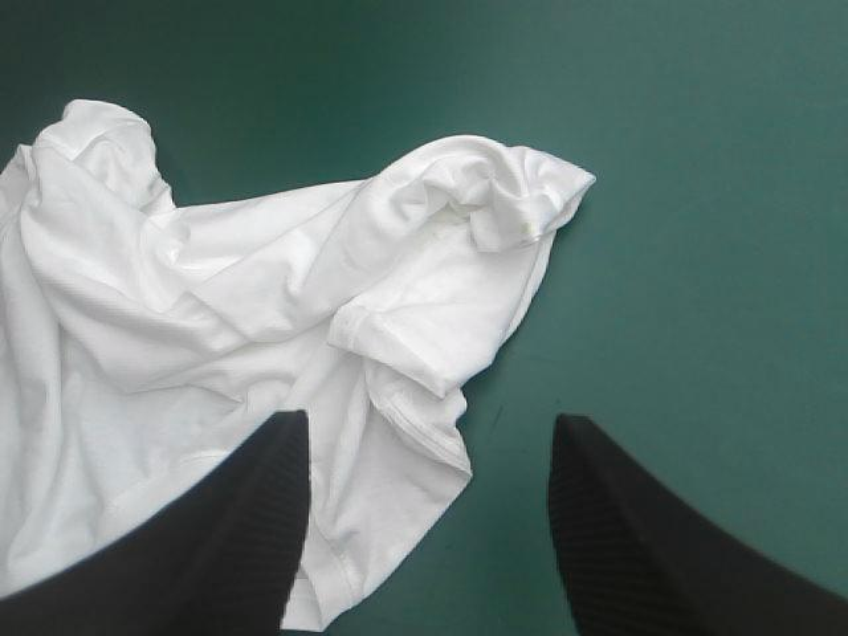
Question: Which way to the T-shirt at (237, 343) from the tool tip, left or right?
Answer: Going by the photo, left.

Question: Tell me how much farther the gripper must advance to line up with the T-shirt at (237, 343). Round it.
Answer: Something like 11 in.

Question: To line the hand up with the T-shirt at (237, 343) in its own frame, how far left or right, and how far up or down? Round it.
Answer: The gripper should go 5 in left and 5 in down.

